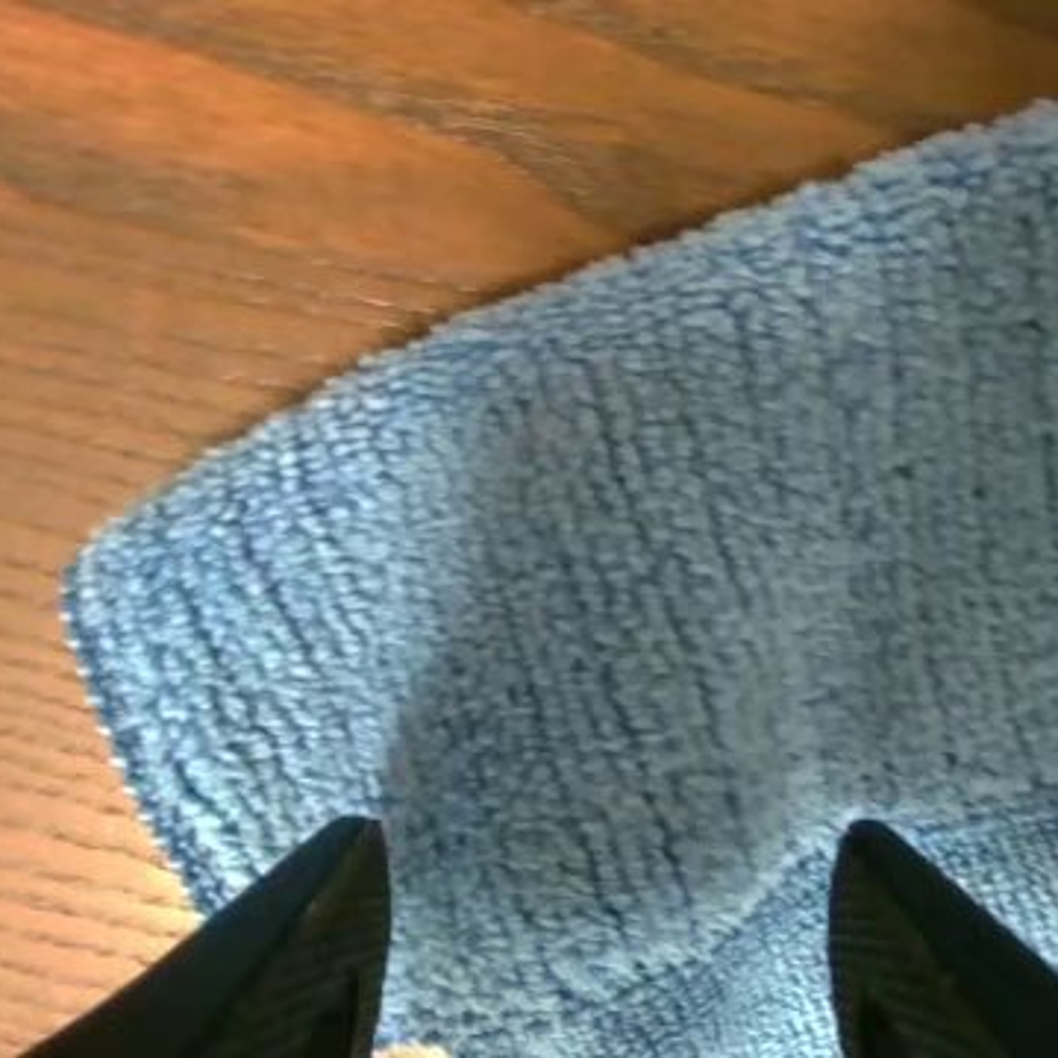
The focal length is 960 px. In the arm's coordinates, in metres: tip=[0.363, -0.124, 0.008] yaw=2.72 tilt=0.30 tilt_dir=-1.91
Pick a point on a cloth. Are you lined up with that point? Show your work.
Cloth: at (956, 512)
Where the gripper would land: (596, 812)
Offset right in the picture ≈ 0.038 m
Offset up in the picture ≈ 0.036 m
Picture right, in the arm's axes = (cos(yaw), sin(yaw)) = (cos(2.72), sin(2.72)) = (-0.912, 0.409)
Picture up, in the arm's axes = (-sin(yaw), cos(yaw)) = (-0.409, -0.912)
Move = offset right · picture right + offset up · picture up = 0.038 · (-0.912, 0.409) + 0.036 · (-0.409, -0.912) = (-0.049, -0.017) m
Target = tip + move = (0.363, -0.124) + (-0.049, -0.017) = (0.314, -0.141) m
Distance to move = √((-0.049)² + (-0.017)²) = 0.052 m
Lined up (within 0.02 m)? 0.052 ≥ 0.02, so no
